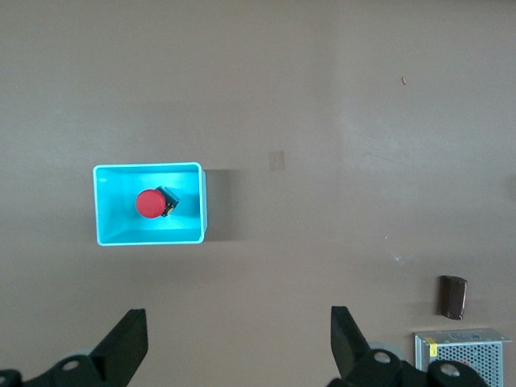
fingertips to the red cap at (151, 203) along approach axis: 0.24 metres.
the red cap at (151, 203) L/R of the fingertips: Left.
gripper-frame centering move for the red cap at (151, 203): Left: 0.13 metres / up: 0.03 metres.
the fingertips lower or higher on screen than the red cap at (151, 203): Lower.
